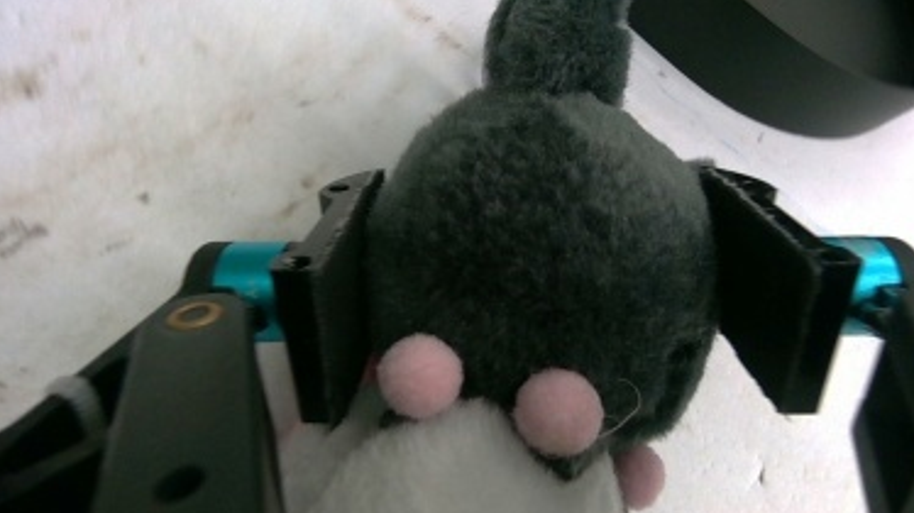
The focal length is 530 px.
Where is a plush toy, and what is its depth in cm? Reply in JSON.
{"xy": [538, 267], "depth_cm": 7.5}
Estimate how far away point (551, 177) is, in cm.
7.6
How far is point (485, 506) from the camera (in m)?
0.066
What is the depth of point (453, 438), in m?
0.073
